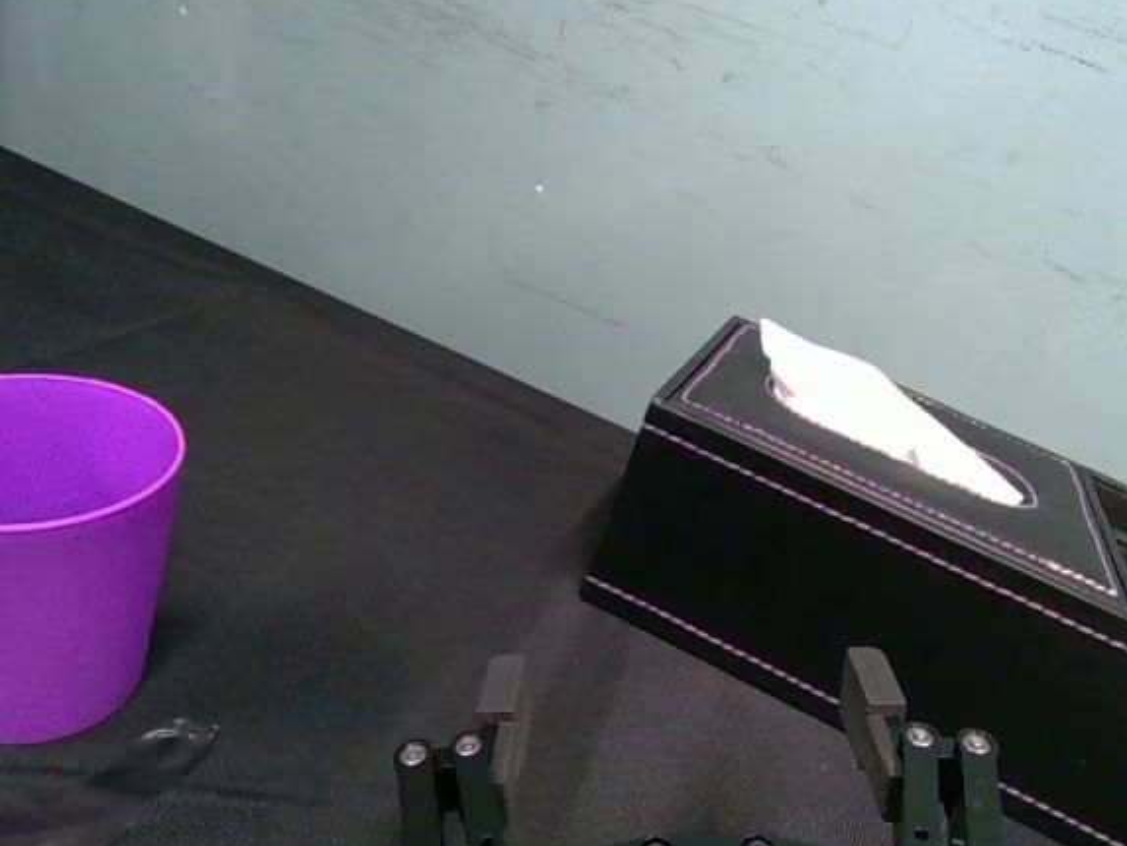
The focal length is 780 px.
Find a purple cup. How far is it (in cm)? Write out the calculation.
Location: (89, 447)
Edge pixels: (92, 380), (92, 725)
Apparent span = 725 - 380 = 345 px
Actual span: about 9.4 cm
Distance = focal length * actual span / apparent span = 780 * 9.4 / 345 = 21.3 cm
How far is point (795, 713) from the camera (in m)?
0.299
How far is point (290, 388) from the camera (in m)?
0.380
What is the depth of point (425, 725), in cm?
24.4
